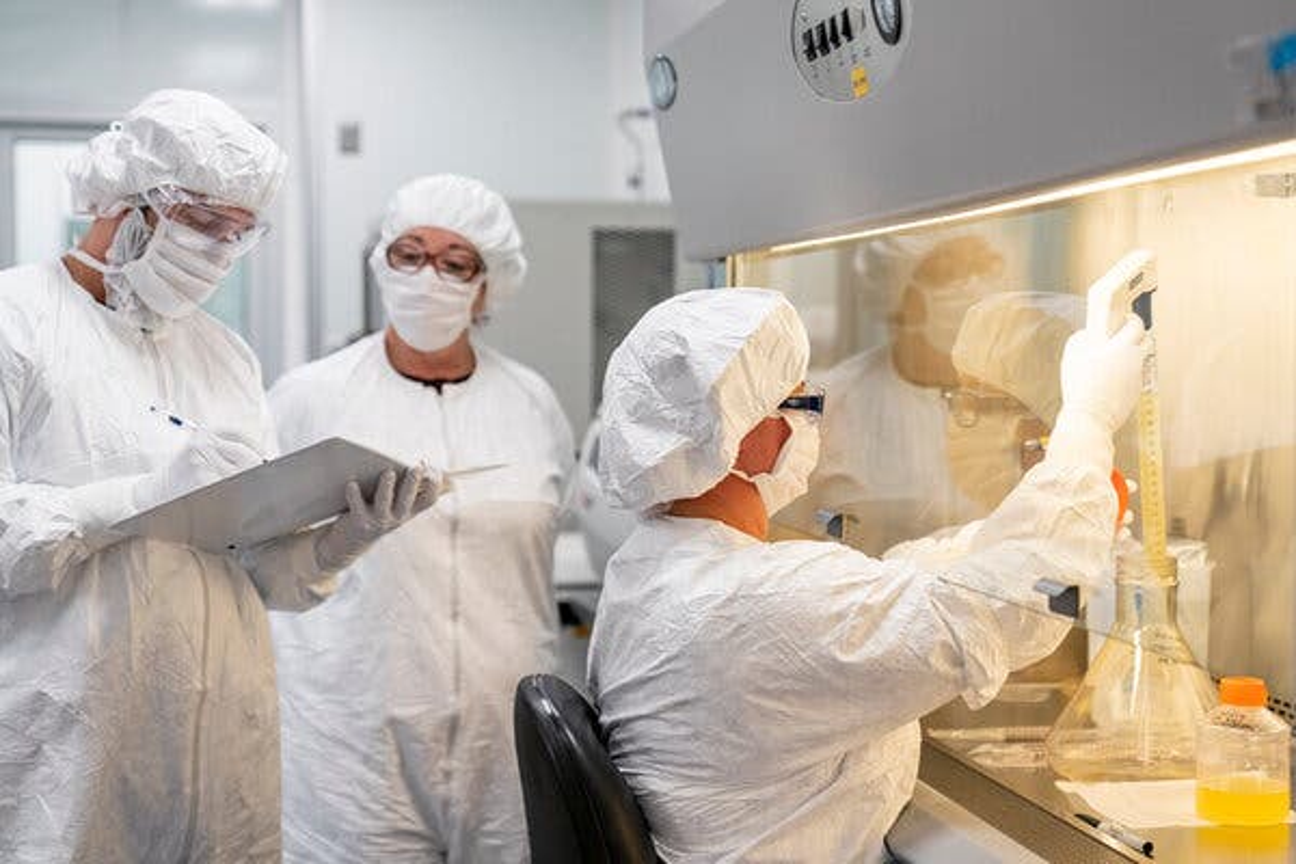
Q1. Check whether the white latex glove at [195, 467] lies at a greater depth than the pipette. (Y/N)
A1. Y

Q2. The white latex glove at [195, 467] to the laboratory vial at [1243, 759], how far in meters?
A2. 1.23 m

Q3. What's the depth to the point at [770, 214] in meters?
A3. 2.75 m

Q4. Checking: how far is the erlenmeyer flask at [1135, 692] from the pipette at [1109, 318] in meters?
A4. 0.43 m

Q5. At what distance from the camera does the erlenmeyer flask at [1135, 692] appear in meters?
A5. 2.50 m

